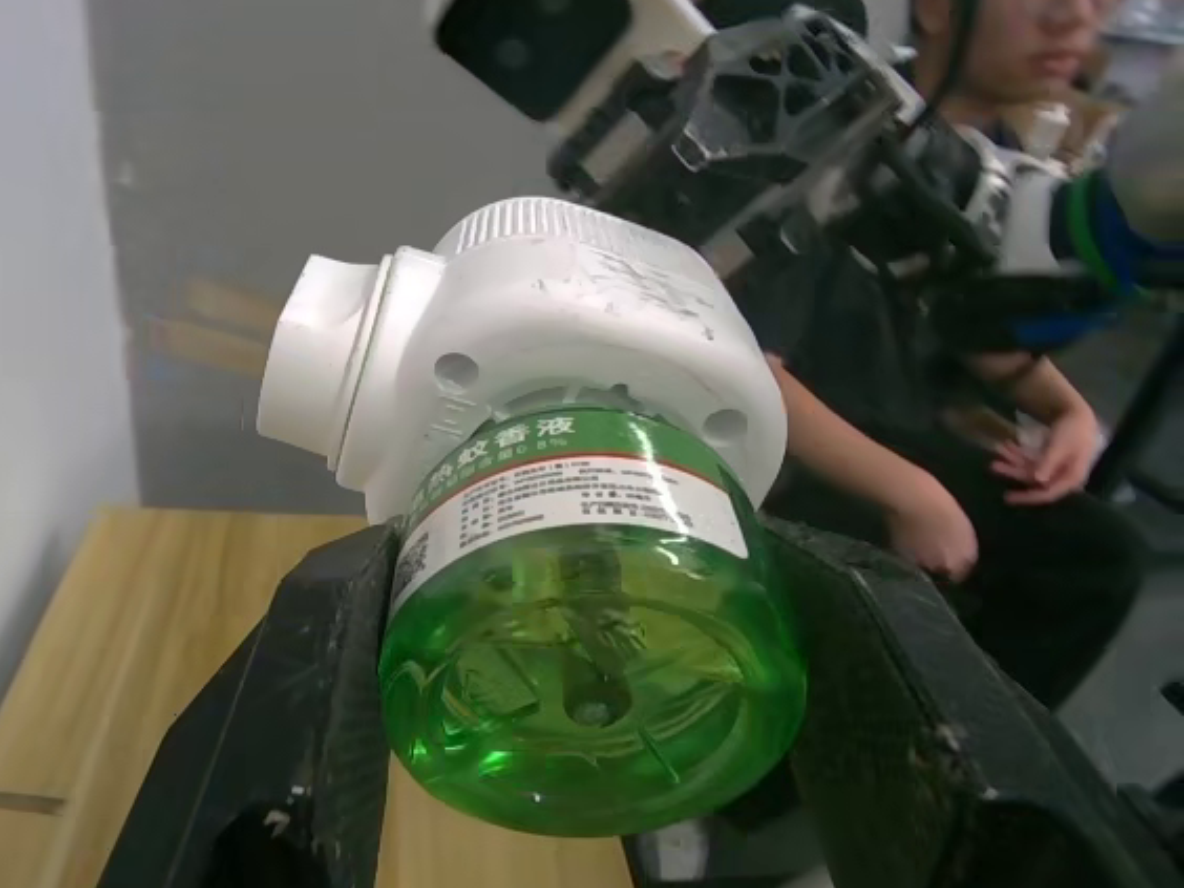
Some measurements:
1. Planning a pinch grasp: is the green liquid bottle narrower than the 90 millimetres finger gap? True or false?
true
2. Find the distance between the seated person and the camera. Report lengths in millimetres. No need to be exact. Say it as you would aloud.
nine hundred two millimetres
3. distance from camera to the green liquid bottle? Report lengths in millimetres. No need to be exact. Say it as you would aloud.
seventy-four millimetres
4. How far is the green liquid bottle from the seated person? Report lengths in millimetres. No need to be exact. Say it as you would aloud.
one thousand one hundred ten millimetres
